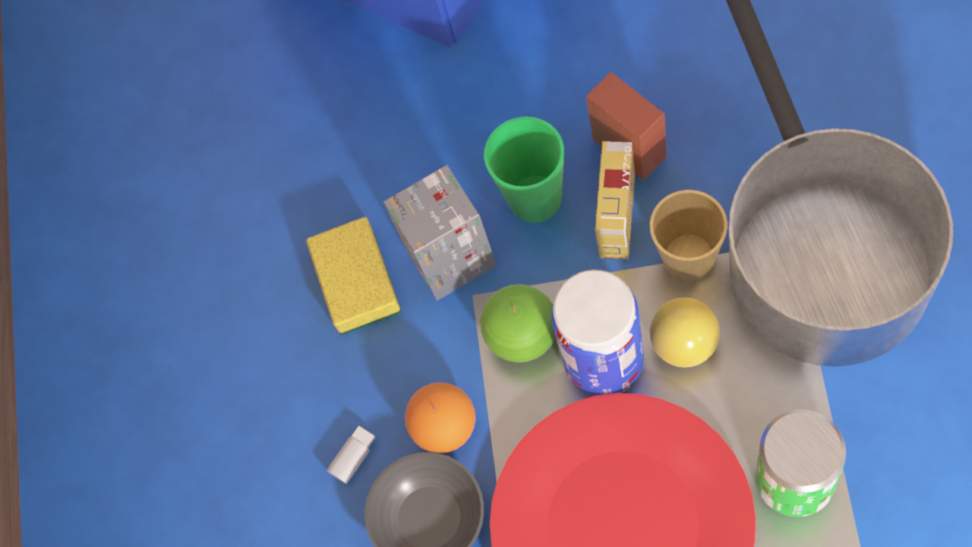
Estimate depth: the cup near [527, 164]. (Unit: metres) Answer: 1.52m.
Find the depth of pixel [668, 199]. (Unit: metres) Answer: 1.43m.
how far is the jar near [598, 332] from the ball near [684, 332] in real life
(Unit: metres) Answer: 0.12m.
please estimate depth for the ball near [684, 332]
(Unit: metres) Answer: 1.39m.
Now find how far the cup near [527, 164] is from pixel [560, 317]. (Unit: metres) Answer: 0.25m.
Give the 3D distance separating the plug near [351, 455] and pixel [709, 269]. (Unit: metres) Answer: 0.40m.
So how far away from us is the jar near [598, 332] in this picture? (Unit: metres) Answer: 1.31m.
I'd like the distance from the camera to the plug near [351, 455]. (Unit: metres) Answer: 1.44m.
